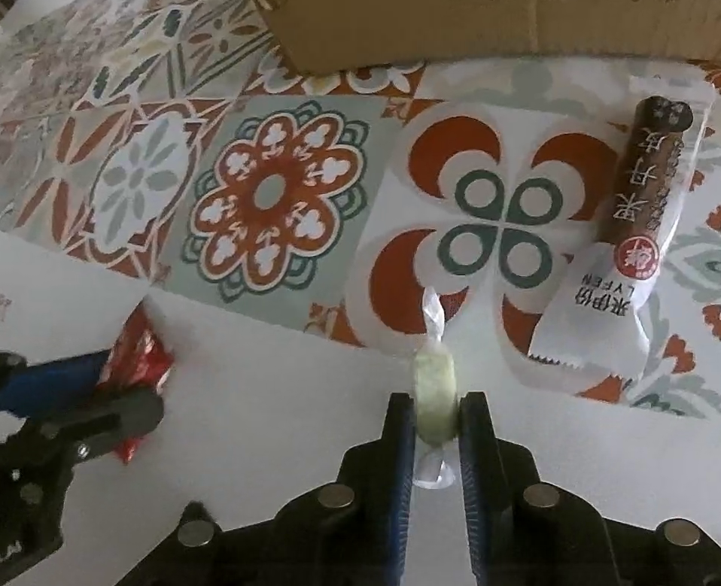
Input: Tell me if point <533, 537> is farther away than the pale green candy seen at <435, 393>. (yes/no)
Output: no
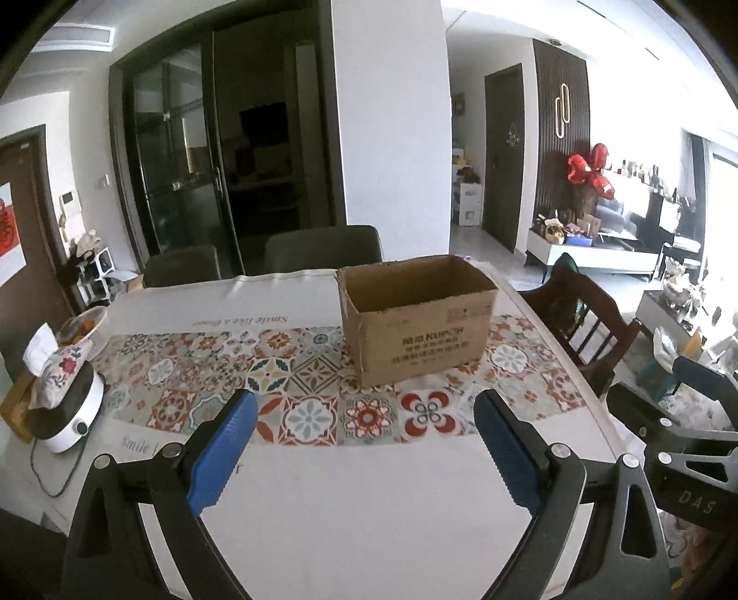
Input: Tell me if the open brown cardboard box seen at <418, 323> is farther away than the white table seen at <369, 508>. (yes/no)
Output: yes
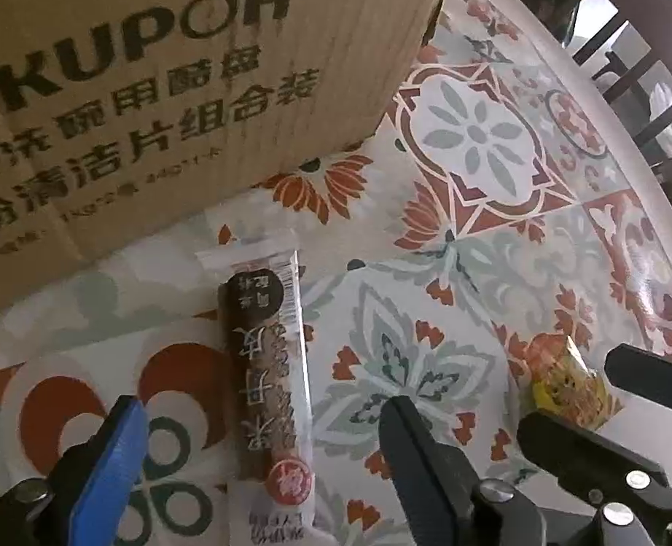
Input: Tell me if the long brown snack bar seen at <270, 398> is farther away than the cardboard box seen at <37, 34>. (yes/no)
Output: yes
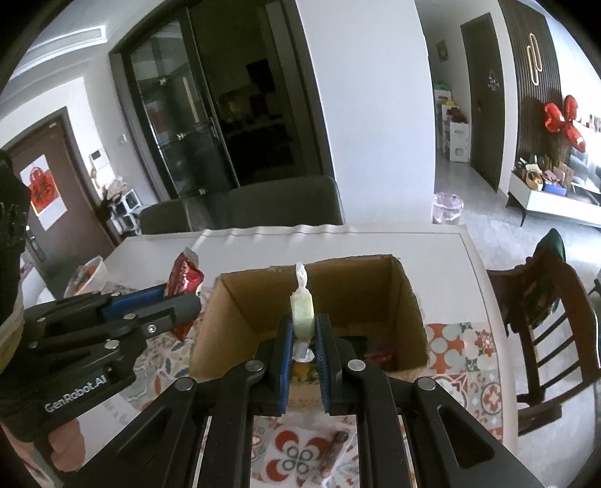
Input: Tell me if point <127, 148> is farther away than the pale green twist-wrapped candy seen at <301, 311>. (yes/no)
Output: yes
